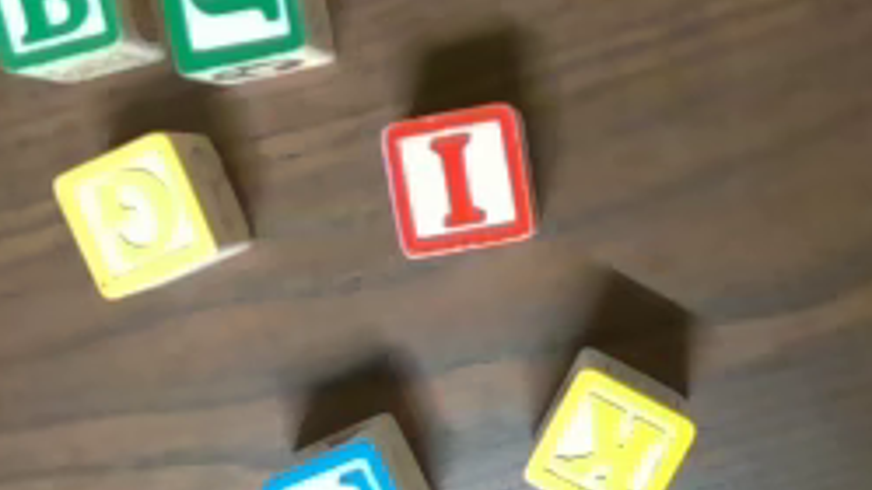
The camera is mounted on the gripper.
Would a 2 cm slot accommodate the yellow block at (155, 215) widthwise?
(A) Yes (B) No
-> (B) No
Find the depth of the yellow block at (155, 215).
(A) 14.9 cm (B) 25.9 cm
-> (B) 25.9 cm
